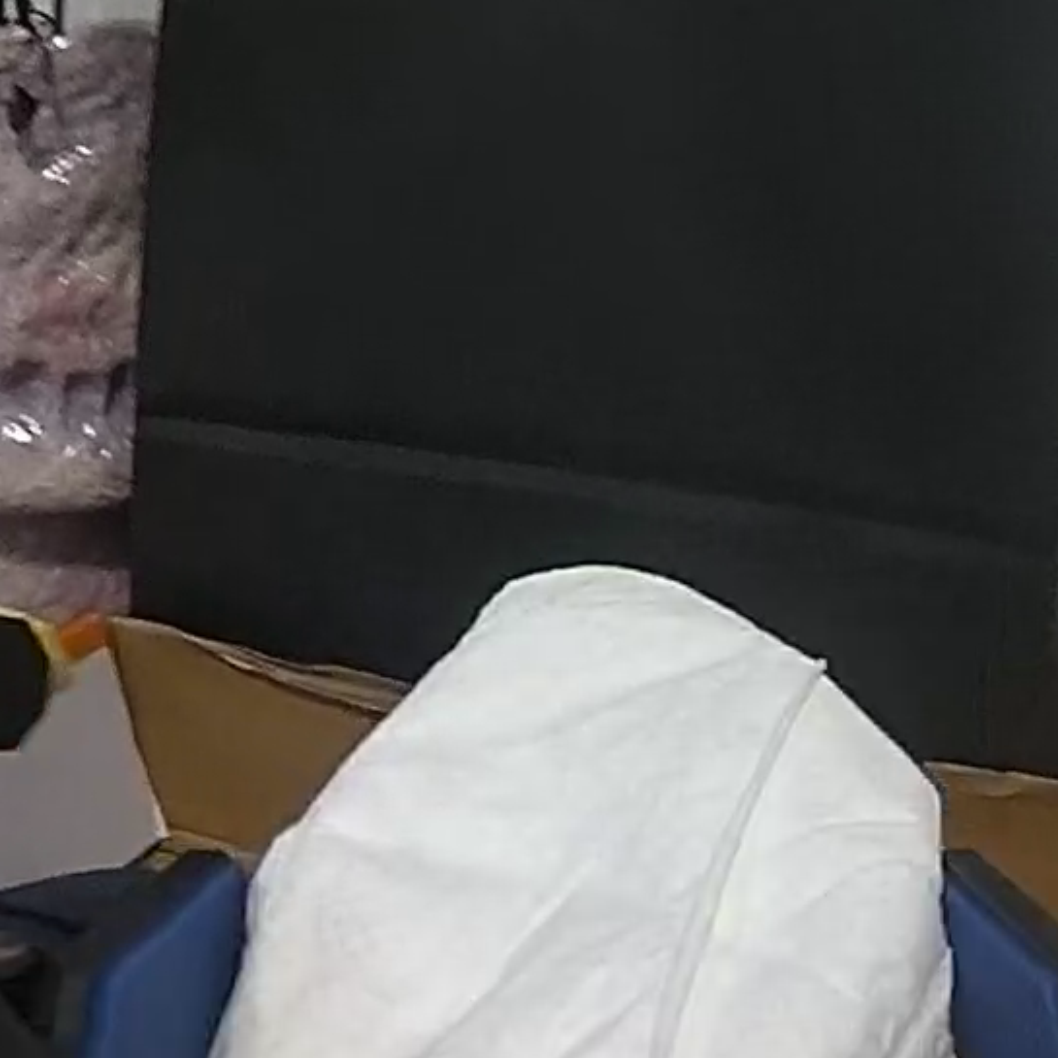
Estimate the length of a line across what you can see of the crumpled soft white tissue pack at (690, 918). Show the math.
Real size ≈ 6.4 cm
Edges: (247, 935), (941, 909)
Size in the image = √((941 − 247)² + (935 − 909)²) = 694 px
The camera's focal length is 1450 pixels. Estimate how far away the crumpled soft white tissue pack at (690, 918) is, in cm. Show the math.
Depth = focal length × real size ÷ size in the image = 1450 × 6.4 ÷ 694 = 13.4 cm
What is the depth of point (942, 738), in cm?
33.2
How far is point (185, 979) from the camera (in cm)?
11.5
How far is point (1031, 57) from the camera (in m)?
0.286
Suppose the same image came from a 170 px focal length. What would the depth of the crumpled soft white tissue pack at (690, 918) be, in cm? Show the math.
Depth = focal length × real size ÷ size in the image = 170 × 6.4 ÷ 694 = 1.6 cm
